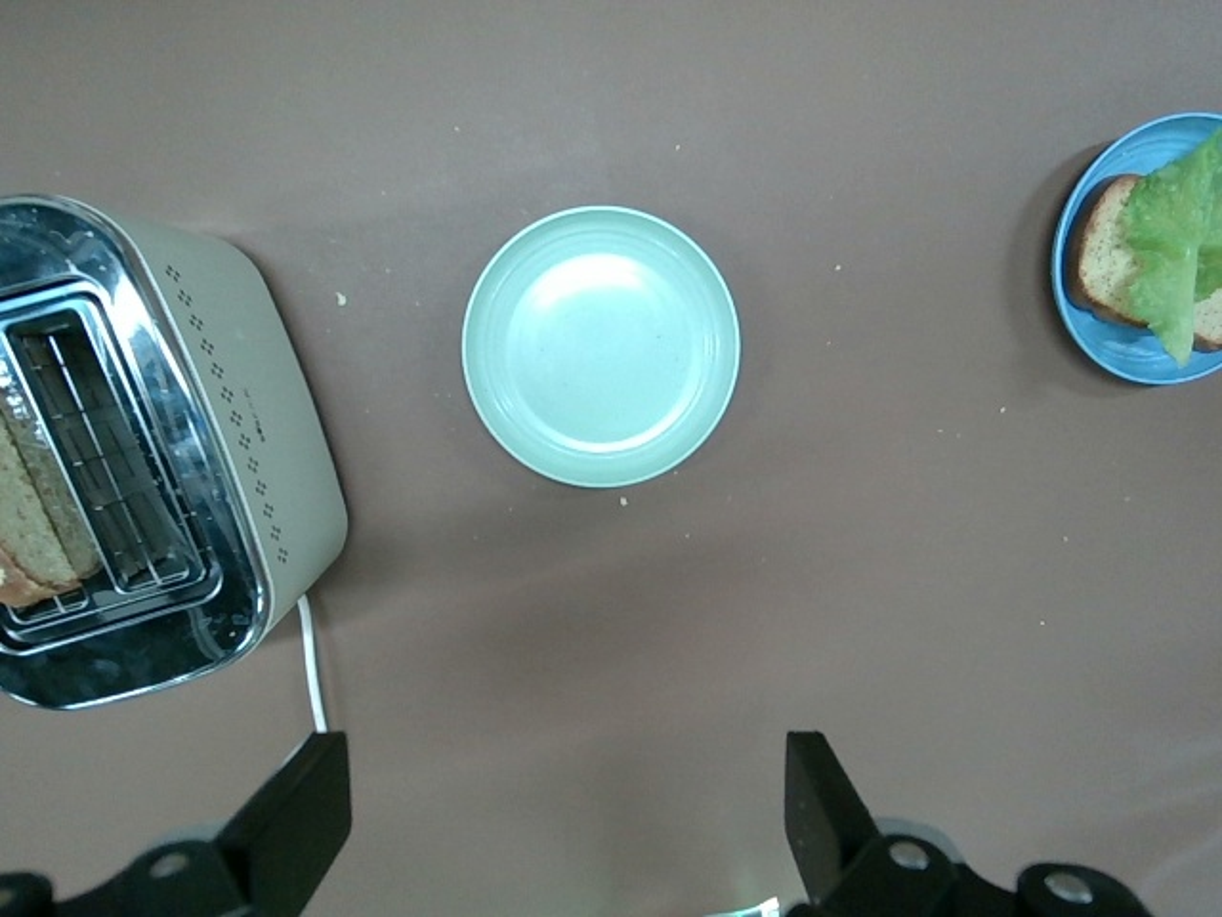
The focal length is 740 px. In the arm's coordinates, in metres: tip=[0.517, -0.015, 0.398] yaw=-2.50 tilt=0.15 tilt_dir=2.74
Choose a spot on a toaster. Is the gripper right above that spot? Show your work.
Toaster: pixel (155, 383)
Going straight down, the gripper lands at: (563, 437)
Offset right in the picture ≈ -0.194 m
Offset up in the picture ≈ 0.064 m
Picture right, in the arm's axes = (cos(yaw), sin(yaw)) = (cos(-2.50), sin(-2.50)) = (-0.801, -0.598)
Picture up, in the arm's axes = (-sin(yaw), cos(yaw)) = (0.598, -0.801)
Move = offset right * picture right + offset up * picture up = -0.194 * (-0.801, -0.598) + 0.064 * (0.598, -0.801) = (0.194, 0.065) m
Target = tip + move = (0.517, -0.015) + (0.194, 0.065) = (0.711, 0.050) m
Length of the move = sqrt(0.194^2 + 0.065^2) = 0.205 m
Lined up (within 0.02 m)? 0.205 >= 0.02, so no
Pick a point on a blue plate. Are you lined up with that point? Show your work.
Blue plate: pixel (600, 329)
Going straight down, the gripper lands at: (563, 437)
Offset right in the picture ≈ 0.031 m
Offset up in the picture ≈ 0.078 m
Picture right, in the arm's axes = (cos(yaw), sin(yaw)) = (cos(-2.50), sin(-2.50)) = (-0.801, -0.598)
Picture up, in the arm's axes = (-sin(yaw), cos(yaw)) = (0.598, -0.801)
Move = offset right * picture right + offset up * picture up = 0.031 * (-0.801, -0.598) + 0.078 * (0.598, -0.801) = (0.022, -0.081) m
Target = tip + move = (0.517, -0.015) + (0.022, -0.081) = (0.539, -0.096) m
Length of the move = sqrt(0.022^2 + (-0.081)^2) = 0.084 m
Lined up (within 0.02 m)? 0.084 >= 0.02, so no
